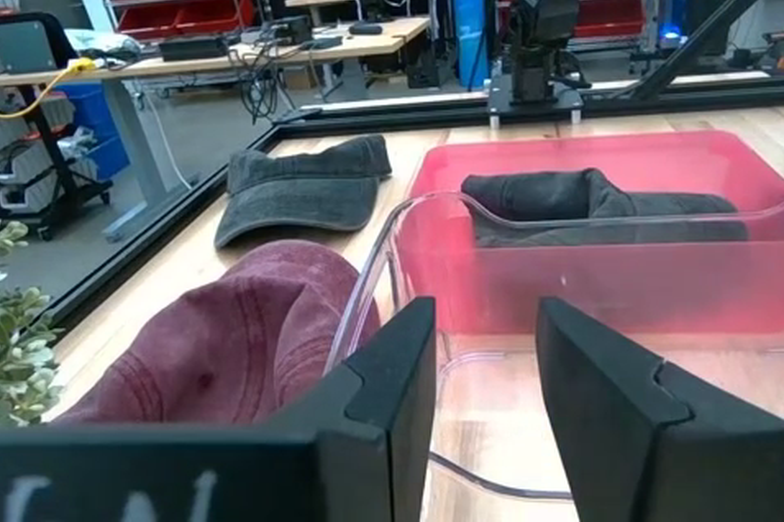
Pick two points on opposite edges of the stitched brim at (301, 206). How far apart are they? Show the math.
Physical size ≈ 14.6 cm
Edge pixels: (223, 216), (376, 197)
Size in the image = √((376 − 223)² + (216 − 197)²) = 154 px
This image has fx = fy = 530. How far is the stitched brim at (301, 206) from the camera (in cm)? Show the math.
Depth = focal length × physical size ÷ size in the image = 530 × 14.6 ÷ 154 = 50.2 cm
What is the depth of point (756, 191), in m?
0.371
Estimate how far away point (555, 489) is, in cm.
24.5
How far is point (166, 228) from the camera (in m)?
0.512
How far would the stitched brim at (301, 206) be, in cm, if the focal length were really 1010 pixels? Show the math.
Depth = focal length × physical size ÷ size in the image = 1010 × 14.6 ÷ 154 = 95.8 cm
